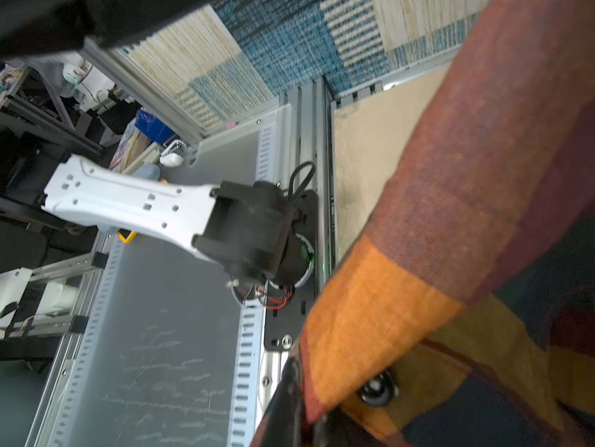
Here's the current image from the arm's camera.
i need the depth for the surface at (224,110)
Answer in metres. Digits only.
0.567
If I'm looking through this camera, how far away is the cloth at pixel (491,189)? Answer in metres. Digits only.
0.048
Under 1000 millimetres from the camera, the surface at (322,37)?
yes
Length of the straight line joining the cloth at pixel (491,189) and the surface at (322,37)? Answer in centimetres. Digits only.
46.9
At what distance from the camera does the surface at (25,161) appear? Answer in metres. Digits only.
0.310
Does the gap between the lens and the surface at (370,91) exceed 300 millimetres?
yes
